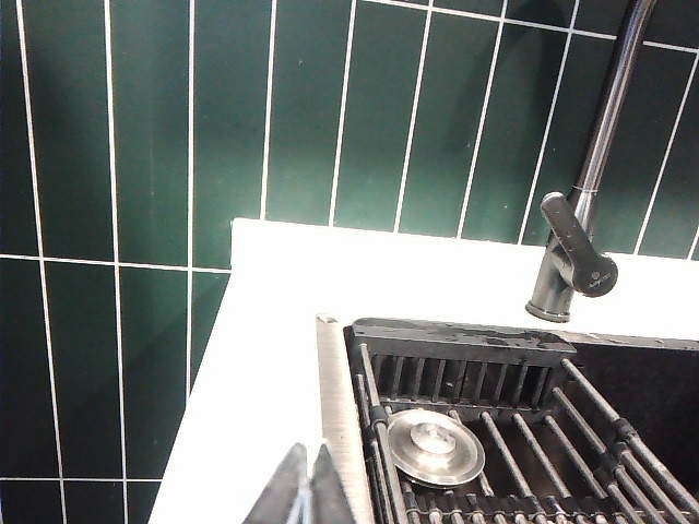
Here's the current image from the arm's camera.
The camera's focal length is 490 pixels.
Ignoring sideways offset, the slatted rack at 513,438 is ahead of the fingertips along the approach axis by 265 millimeters.
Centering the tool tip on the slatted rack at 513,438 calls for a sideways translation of 152 millimeters right.
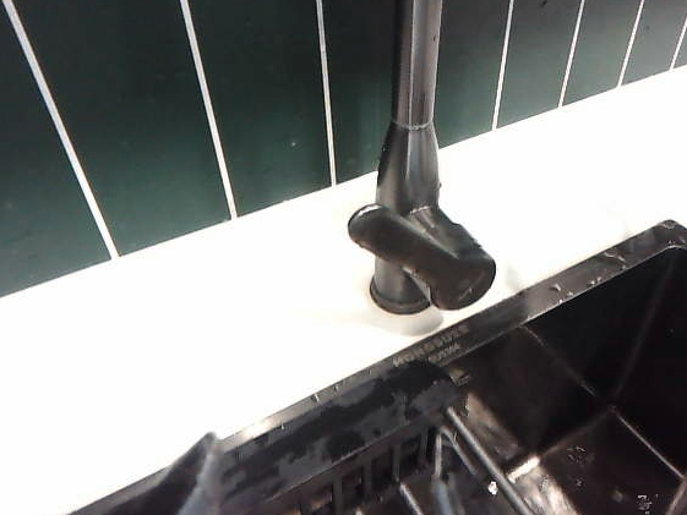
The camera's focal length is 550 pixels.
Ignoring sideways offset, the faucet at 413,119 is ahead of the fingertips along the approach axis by 235 millimeters.
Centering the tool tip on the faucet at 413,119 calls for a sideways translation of 25 millimeters right.
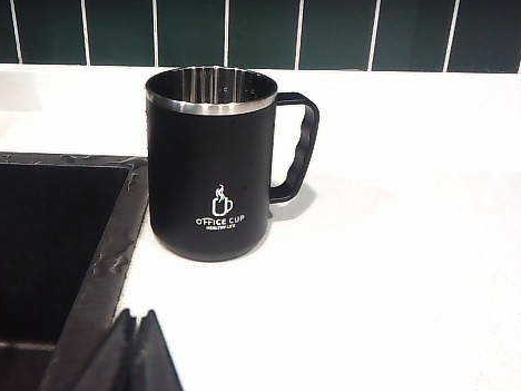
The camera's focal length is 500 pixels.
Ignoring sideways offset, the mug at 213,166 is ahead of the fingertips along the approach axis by 183 millimeters.
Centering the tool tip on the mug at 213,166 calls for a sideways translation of 18 millimeters right.
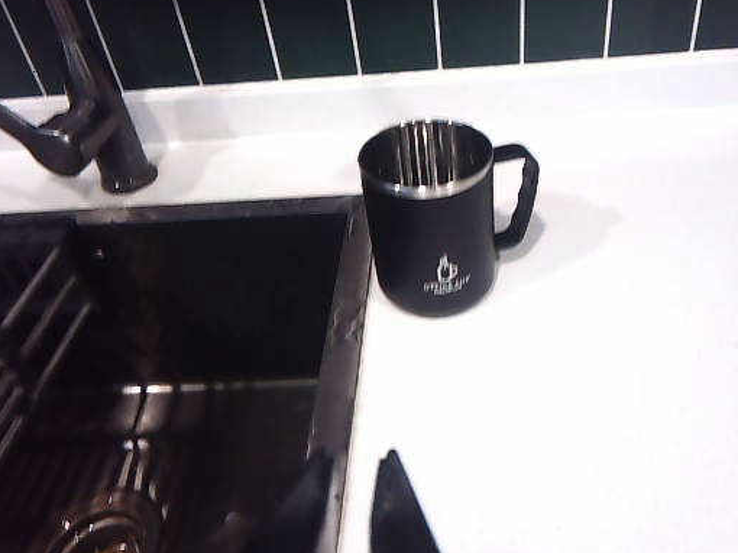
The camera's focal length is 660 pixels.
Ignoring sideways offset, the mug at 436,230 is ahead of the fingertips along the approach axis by 269 millimeters.
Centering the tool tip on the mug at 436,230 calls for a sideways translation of 12 millimeters right.
